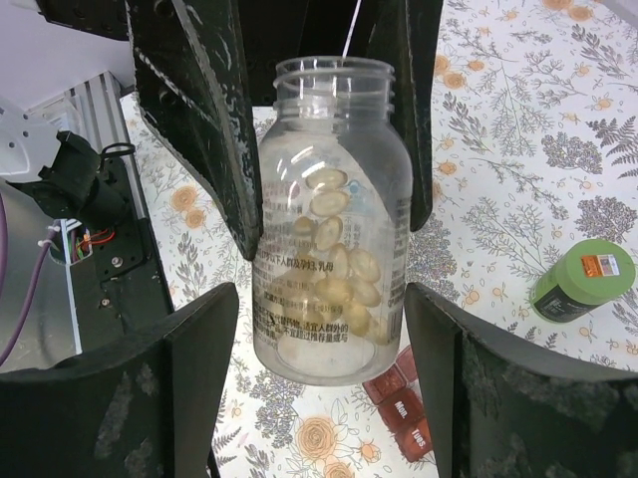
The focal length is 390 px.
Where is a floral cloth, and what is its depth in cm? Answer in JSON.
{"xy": [534, 95], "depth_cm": 50.5}
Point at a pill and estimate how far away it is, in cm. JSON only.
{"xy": [326, 204], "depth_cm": 10.5}
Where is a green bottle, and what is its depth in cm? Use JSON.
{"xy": [594, 273], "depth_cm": 30.7}
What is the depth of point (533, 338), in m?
0.39
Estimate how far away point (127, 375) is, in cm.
6.9
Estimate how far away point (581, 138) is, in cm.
46.8
